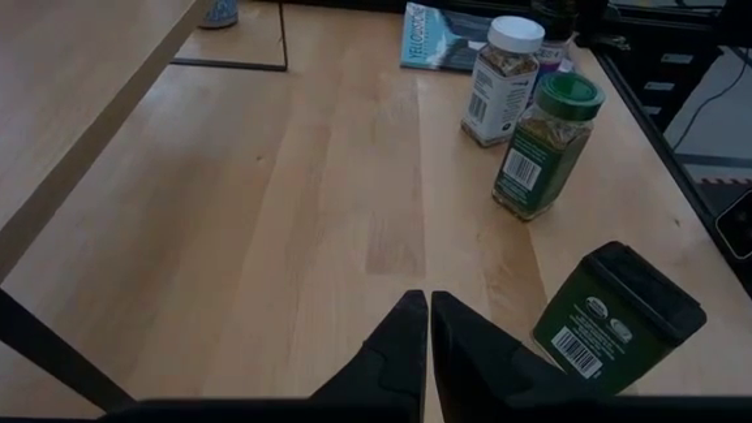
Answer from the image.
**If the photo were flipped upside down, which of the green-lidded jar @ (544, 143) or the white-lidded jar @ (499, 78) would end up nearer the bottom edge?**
The white-lidded jar.

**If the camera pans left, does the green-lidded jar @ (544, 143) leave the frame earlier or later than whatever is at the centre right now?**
Earlier.

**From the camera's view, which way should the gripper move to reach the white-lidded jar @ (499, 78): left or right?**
Right.

